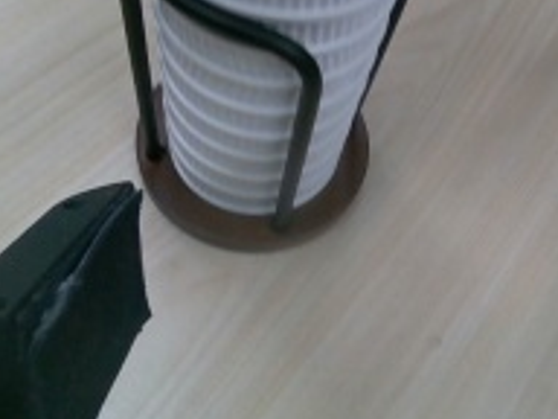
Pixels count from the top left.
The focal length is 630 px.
- I'm trying to figure out if the surface at (446, 359) or the surface at (544, 199) is closer to the camera. Which?
- The surface at (446, 359)
- I'm trying to figure out if the surface at (321, 269) or the surface at (335, 97) is closer to the camera. Which?
- The surface at (335, 97)
- I'm trying to figure out if the surface at (231, 146) or the surface at (68, 132) is closer to the camera. Which?
- The surface at (231, 146)
- need distance the surface at (446, 359) to the surface at (544, 199)
Measure in cm.
- 10.2 cm
- If I'm looking through this camera, how far away is the surface at (498, 414)? Measure in cm.
- 26.0 cm
